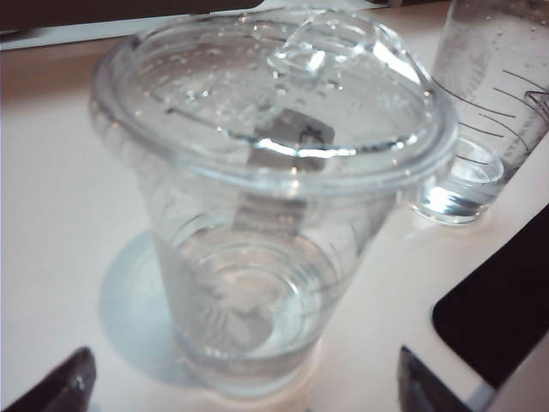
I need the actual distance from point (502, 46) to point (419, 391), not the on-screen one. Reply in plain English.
The distance from point (502, 46) to point (419, 391) is 18.1 centimetres.
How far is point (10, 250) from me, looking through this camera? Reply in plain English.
As far as I can tell, point (10, 250) is 20.2 centimetres from the camera.
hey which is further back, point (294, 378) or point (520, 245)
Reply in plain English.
Of point (294, 378) and point (520, 245), the more distant from the viewpoint is point (520, 245).
